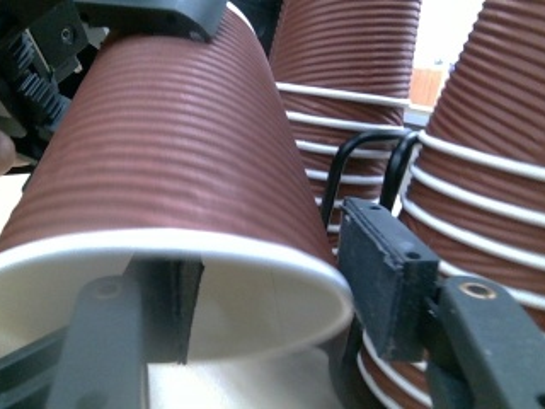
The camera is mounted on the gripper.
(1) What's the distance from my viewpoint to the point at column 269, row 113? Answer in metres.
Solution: 0.101m
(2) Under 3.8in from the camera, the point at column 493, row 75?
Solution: no
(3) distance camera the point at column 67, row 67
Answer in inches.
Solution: 6.3in
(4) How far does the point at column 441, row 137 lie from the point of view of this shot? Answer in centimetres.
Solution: 15.3cm
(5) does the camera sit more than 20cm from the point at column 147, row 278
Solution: no
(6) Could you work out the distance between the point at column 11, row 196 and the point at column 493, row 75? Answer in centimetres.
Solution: 39.1cm
